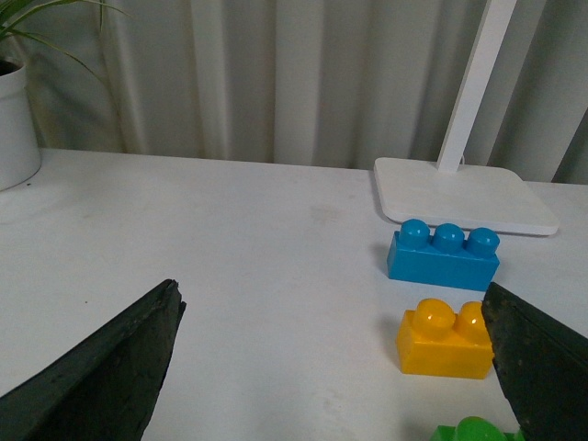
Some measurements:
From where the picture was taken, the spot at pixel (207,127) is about 62.2 cm away.
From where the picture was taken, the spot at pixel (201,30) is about 53.7 cm away.
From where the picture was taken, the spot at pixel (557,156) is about 59.7 cm away.
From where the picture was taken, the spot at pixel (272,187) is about 53.1 cm away.
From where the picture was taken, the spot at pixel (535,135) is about 60.9 cm away.
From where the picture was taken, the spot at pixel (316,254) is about 40.3 cm away.
